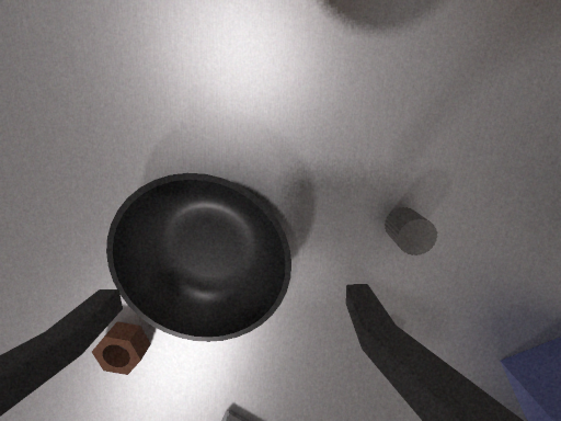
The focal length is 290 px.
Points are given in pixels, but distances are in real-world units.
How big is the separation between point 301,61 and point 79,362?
22.9cm

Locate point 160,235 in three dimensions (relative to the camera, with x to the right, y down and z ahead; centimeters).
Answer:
(-6.6, 1.3, 15.9)

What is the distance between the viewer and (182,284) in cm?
16.7

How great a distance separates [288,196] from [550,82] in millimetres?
135

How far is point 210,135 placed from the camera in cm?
14.8

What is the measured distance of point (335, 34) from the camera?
5.26 inches

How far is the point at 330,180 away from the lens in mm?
153

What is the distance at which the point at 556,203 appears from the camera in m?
0.15

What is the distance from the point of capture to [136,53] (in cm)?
13.8

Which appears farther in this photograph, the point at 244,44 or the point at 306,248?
the point at 306,248

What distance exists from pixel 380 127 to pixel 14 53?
18.0cm

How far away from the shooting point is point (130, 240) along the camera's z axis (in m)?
0.15

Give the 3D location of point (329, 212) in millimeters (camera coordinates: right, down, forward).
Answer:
(26, 1, 158)

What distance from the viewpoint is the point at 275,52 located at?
0.14 m

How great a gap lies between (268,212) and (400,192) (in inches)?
2.84

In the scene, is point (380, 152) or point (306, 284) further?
point (306, 284)
